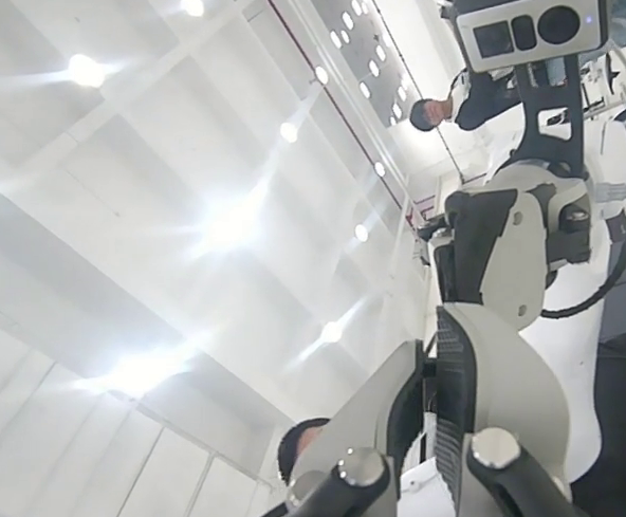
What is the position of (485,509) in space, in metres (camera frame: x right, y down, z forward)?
(0.030, 0.044, 0.072)

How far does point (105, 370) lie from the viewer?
5.036 m

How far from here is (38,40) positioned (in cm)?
542.4

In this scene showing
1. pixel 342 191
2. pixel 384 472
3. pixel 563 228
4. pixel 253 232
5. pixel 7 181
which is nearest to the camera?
pixel 384 472

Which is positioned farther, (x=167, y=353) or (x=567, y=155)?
(x=167, y=353)

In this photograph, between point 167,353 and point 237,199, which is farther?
point 237,199

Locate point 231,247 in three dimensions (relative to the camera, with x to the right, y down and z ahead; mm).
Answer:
(-874, -62, 6017)

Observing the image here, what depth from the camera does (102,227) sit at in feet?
17.095

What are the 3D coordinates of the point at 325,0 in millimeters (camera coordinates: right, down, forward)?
(316, -3580, 7544)

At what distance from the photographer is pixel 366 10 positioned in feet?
24.041

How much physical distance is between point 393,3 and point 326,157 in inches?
90.23

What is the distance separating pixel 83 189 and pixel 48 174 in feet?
0.880

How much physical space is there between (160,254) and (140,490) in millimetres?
2381

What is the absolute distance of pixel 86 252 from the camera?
505.6cm

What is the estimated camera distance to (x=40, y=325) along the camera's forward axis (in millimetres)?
4862

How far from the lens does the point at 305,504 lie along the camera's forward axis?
75mm

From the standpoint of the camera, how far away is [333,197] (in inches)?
287.41

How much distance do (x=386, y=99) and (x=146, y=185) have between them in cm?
401.3

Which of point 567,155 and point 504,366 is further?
point 567,155

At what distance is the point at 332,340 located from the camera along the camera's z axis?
660.5cm

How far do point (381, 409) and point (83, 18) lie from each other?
20.973ft

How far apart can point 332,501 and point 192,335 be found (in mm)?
5532

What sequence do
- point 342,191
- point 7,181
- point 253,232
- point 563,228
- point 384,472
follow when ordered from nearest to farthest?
point 384,472
point 563,228
point 7,181
point 253,232
point 342,191
